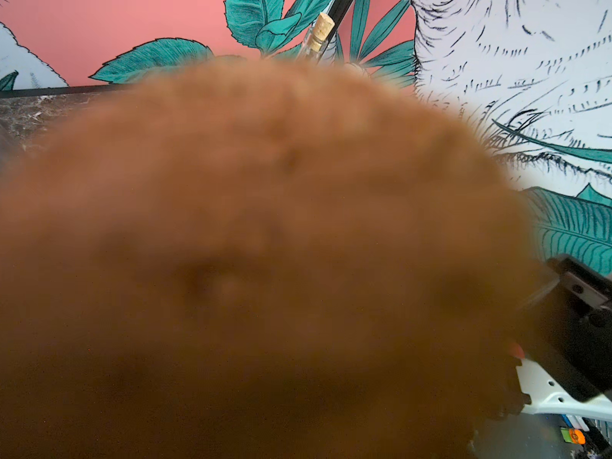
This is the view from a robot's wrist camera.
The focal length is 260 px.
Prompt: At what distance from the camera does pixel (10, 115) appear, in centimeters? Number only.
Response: 34

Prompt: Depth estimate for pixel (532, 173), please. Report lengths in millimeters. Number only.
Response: 542

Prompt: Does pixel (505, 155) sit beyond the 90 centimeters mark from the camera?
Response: No

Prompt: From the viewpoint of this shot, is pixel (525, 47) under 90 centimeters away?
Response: Yes

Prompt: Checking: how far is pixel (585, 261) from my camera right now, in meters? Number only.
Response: 0.54

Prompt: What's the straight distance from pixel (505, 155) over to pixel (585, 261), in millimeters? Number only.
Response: 256

